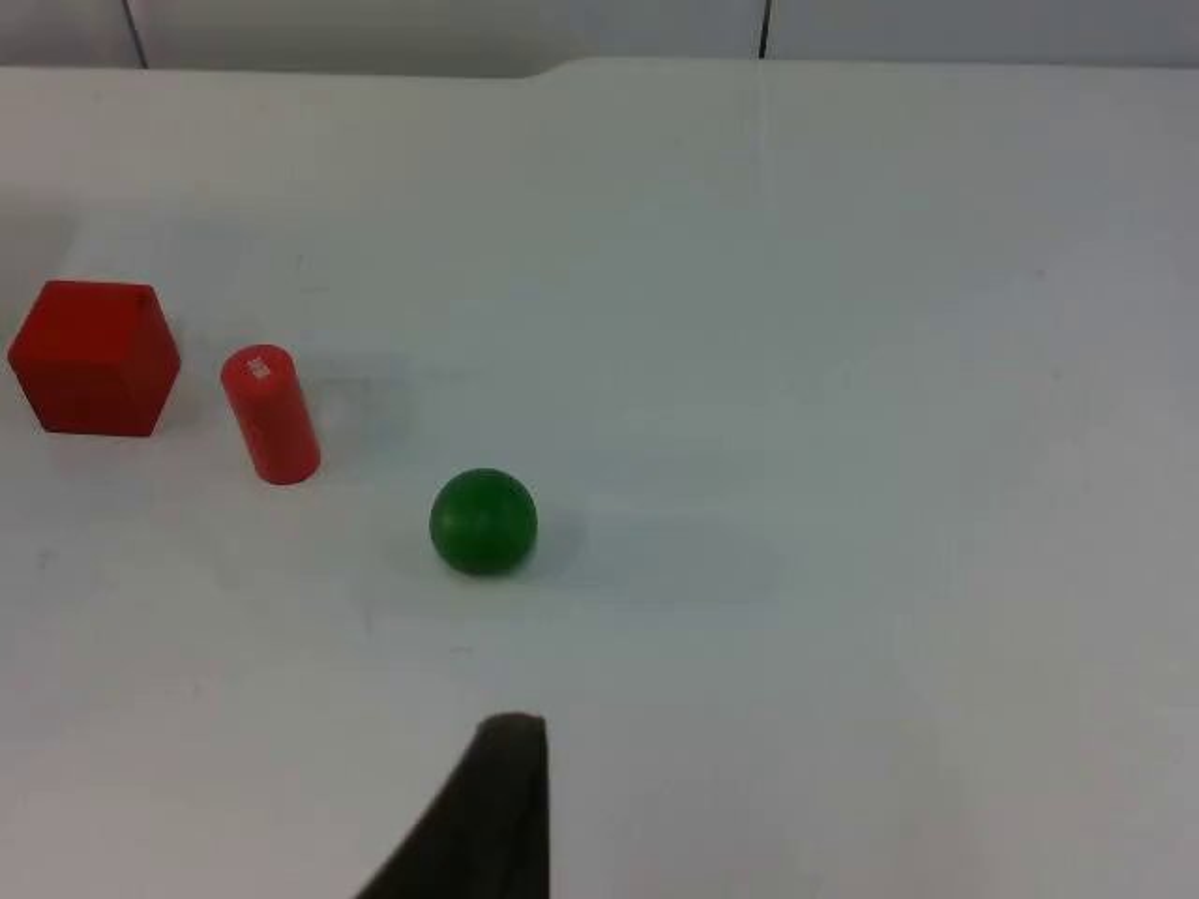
The real-world width of the red cylinder is close to 3 centimeters.
The longest visible dimension of the red cylinder is 6 centimeters.
The span of the green ball from edge to edge is 4 centimeters.
The distance from the camera to the cube comes out to 48 centimeters.
